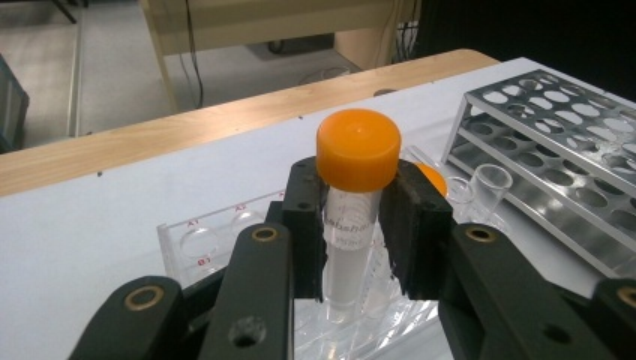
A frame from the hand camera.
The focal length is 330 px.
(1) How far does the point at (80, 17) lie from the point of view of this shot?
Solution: 109.5 in
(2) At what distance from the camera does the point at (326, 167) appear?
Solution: 3.3 in
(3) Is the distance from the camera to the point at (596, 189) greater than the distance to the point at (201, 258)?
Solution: yep
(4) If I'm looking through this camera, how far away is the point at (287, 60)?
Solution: 84.7 in
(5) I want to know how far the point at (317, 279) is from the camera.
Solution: 3.3 in
